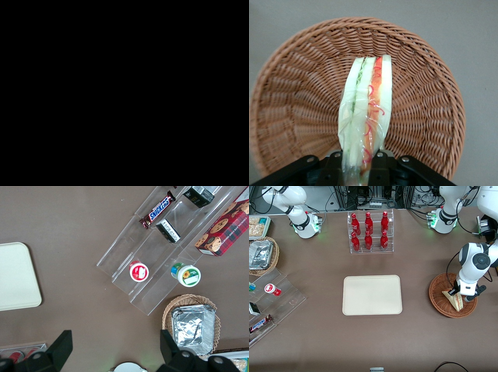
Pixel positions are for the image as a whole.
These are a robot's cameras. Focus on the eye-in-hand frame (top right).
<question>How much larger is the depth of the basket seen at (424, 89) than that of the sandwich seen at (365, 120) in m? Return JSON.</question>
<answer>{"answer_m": 0.088}</answer>
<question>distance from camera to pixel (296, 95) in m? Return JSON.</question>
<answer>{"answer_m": 0.246}</answer>
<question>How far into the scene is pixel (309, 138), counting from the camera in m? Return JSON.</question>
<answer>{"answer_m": 0.247}</answer>
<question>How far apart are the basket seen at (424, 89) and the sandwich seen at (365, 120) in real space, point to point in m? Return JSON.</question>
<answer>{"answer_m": 0.126}</answer>
